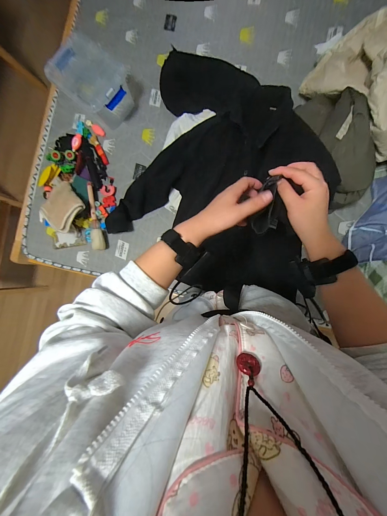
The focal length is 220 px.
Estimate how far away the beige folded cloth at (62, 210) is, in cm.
81.6
